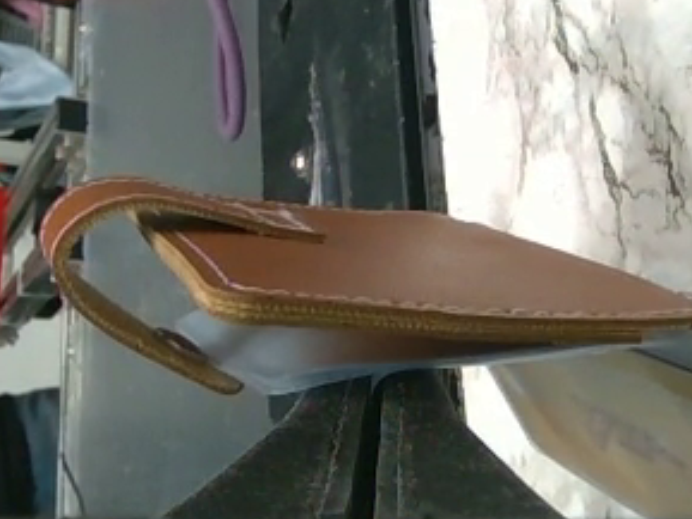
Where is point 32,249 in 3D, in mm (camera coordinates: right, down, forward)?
(-286, -9, 886)

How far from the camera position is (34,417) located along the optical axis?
1.12 m

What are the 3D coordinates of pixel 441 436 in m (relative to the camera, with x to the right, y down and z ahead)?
(0.010, 0.019, 0.101)

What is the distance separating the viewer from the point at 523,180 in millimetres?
281

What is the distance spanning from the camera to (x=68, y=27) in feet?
7.05

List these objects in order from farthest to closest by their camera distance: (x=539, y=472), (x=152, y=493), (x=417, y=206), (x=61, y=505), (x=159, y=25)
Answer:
(x=61, y=505), (x=159, y=25), (x=152, y=493), (x=417, y=206), (x=539, y=472)

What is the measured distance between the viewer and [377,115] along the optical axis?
37.1 centimetres

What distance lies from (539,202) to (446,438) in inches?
7.18

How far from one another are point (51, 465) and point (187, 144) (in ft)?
2.04

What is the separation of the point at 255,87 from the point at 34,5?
183.8 centimetres

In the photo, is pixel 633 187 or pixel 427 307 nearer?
pixel 427 307

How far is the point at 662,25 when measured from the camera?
233 millimetres

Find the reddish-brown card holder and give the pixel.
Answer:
[444,283]

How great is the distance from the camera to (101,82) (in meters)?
0.81

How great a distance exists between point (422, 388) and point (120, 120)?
65.8cm

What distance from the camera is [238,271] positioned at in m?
0.13

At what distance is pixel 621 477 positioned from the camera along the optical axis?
19.9 cm

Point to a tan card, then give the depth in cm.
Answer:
(635,422), 18.9 cm

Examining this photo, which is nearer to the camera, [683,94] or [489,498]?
[489,498]
